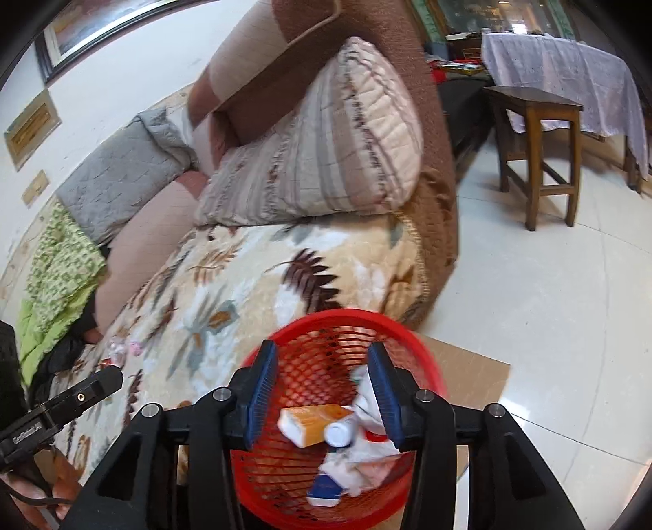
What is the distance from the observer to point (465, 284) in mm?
686

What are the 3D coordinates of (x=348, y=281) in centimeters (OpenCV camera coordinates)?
(3.3, -0.1, 31.3)

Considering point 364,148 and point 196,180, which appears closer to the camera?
point 364,148

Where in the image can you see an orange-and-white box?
(314, 422)

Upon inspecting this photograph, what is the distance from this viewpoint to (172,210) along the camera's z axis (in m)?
0.770

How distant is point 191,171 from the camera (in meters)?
0.857

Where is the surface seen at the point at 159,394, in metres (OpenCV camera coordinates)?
(-0.242, 0.168, 0.288)

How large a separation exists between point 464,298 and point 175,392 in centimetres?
74.1

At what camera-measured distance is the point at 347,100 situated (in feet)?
0.933

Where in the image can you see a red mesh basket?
[294, 334]

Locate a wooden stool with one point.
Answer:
[538,151]

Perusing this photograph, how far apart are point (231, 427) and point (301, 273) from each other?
277mm

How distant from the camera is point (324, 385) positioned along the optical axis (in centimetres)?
29.0

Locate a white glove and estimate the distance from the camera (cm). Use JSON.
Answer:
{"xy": [367, 404], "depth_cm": 20.4}

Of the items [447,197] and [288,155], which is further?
[288,155]

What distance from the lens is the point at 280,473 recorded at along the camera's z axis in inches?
7.90

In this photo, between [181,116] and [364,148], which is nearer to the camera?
[364,148]

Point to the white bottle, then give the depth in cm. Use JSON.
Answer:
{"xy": [340, 434], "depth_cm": 21.9}

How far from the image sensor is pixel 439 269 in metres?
0.452

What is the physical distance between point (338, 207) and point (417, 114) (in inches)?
8.41

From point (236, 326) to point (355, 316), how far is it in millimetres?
173

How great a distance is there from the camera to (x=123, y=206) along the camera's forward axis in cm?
71.0
